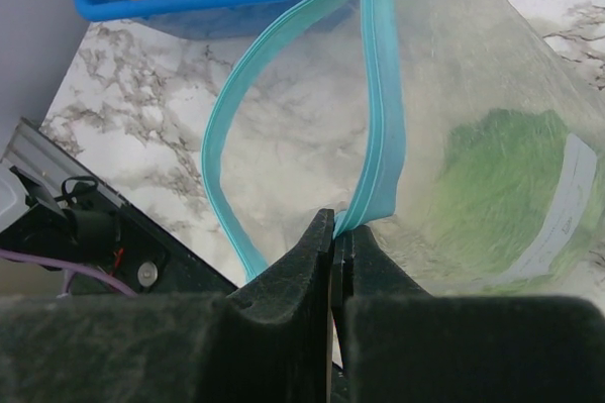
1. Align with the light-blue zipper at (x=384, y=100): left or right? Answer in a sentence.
For alignment with the light-blue zipper at (x=384, y=100), the direction of travel is right.
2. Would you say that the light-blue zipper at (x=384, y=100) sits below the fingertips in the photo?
No.
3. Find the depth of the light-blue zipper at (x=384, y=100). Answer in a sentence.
The estimated depth of the light-blue zipper at (x=384, y=100) from the camera is 13.4 centimetres.
